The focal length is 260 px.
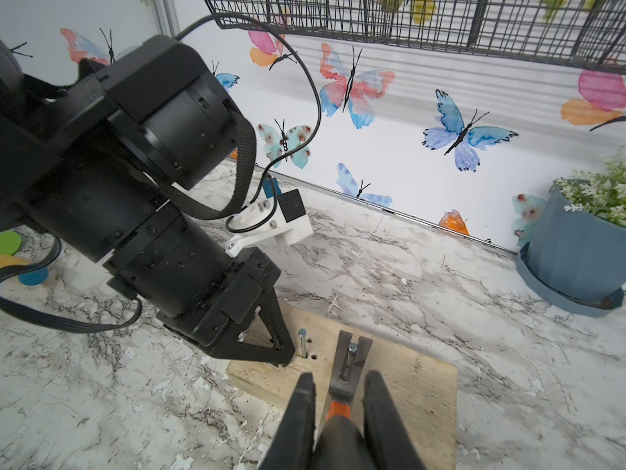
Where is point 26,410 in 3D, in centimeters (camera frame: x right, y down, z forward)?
(-25.6, 14.7, 26.0)

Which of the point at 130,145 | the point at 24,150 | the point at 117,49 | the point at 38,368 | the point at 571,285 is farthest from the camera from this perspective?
the point at 117,49

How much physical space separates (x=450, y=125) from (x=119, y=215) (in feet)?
1.526

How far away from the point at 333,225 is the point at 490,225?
290 mm

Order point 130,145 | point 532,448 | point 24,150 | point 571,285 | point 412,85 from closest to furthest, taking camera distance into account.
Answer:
1. point 24,150
2. point 130,145
3. point 532,448
4. point 571,285
5. point 412,85

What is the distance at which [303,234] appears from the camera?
259 millimetres

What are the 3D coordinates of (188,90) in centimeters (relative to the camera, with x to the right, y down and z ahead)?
(-7.0, -7.7, 15.6)

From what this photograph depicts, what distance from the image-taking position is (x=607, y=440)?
0.754 ft

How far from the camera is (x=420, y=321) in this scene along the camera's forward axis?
327 millimetres

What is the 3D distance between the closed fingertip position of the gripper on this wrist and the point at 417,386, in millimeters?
177

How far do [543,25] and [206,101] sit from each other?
420 millimetres

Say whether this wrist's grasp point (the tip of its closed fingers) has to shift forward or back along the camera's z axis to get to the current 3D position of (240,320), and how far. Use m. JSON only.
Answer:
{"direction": "forward", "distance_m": 0.092}

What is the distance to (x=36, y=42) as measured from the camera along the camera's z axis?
46.3cm

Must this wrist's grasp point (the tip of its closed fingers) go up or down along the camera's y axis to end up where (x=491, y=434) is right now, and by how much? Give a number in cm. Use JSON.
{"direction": "down", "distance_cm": 12.5}

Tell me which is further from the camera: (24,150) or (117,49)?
(117,49)

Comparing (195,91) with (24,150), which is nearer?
(24,150)

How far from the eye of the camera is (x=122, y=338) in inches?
12.25

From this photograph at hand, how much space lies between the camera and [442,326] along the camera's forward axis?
322 millimetres

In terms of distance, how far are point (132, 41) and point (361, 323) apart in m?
0.675

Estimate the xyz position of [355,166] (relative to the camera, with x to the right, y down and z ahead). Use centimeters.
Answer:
(9.3, -13.6, 55.0)

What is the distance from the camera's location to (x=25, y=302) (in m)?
0.347

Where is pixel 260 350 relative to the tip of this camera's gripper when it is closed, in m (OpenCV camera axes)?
(-0.049, 0.036, 0.119)

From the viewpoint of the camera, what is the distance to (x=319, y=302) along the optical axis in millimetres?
348

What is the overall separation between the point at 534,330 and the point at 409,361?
8.07 inches

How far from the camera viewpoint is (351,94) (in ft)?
1.592

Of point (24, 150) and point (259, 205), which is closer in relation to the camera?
point (24, 150)

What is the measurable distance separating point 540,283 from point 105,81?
0.498 metres
